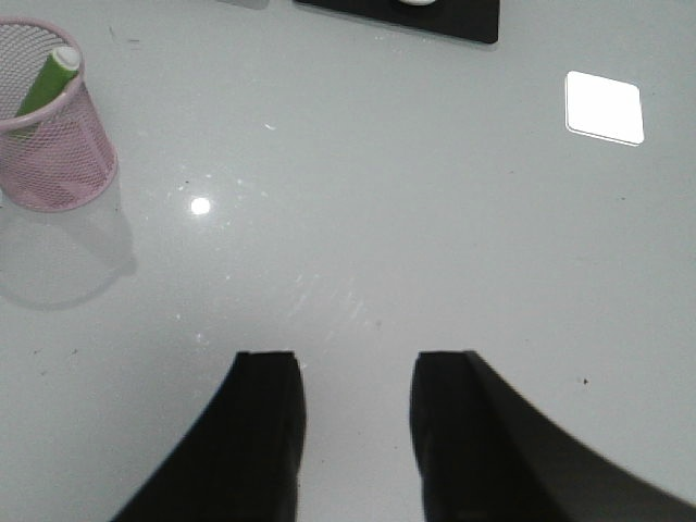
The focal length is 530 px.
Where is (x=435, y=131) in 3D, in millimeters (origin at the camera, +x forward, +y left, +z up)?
(473, -80, 104)

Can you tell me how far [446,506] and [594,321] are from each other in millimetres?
365

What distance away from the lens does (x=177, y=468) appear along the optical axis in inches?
2.93

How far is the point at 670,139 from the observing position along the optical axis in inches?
19.83

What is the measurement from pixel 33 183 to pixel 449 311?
299mm

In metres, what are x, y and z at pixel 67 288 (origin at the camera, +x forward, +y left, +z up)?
(0.365, 0.187, -0.027)

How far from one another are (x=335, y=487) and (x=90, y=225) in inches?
9.77

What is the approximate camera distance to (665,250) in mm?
443

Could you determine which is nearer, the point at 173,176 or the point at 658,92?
the point at 173,176

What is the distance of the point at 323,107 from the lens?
1.540ft

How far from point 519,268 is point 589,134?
0.168 meters

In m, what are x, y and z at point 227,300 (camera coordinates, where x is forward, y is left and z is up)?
(0.375, 0.082, -0.037)

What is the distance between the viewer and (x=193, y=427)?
84mm

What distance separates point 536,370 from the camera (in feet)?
1.248

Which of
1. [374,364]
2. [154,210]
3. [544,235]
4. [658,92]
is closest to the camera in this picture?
[374,364]

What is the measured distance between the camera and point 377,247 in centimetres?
41.0

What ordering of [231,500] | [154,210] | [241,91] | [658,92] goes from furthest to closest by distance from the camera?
[658,92] > [241,91] > [154,210] > [231,500]

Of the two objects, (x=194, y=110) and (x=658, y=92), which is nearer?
(x=194, y=110)

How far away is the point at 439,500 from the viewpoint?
0.085 meters

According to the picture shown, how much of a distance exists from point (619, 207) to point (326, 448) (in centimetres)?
31.7

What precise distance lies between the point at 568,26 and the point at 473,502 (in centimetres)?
59.6

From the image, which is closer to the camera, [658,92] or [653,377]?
[653,377]

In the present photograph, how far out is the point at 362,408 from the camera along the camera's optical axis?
13.87 inches
